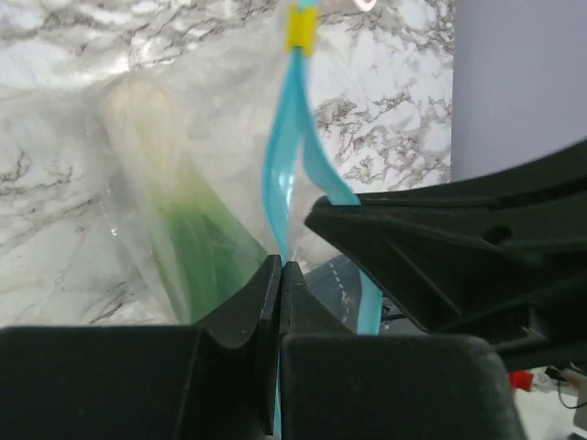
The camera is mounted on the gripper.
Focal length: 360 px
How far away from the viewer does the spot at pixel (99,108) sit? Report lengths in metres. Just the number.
0.289
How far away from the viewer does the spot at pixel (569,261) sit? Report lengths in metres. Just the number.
0.115
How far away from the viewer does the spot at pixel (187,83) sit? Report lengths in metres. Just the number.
0.334
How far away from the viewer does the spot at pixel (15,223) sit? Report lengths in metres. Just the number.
0.265
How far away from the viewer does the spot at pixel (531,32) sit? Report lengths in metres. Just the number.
0.594
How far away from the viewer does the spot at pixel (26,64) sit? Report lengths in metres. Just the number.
0.253
